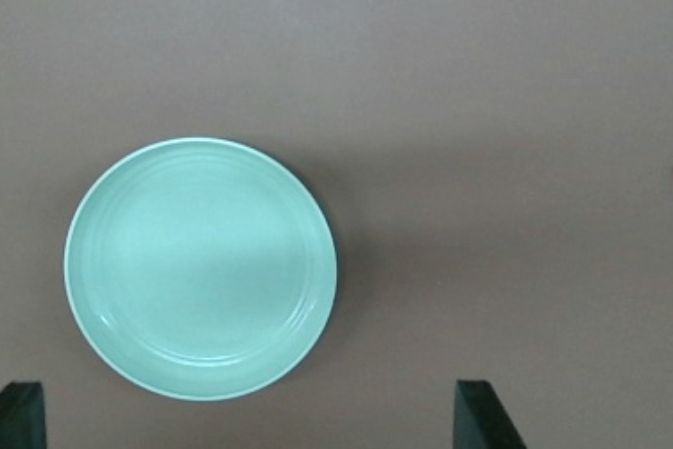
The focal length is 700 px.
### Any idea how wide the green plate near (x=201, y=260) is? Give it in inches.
7.7

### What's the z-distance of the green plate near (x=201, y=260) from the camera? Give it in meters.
0.520

